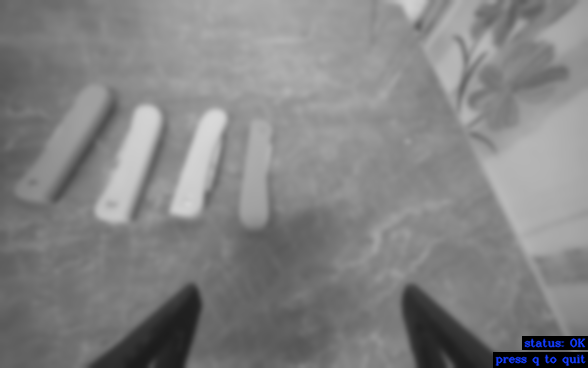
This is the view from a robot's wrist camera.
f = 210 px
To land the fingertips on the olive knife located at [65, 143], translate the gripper nineteen centimetres to the left, four centimetres up and ten centimetres forward.
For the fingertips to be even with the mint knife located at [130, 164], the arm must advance nine centimetres.
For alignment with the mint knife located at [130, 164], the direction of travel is left.
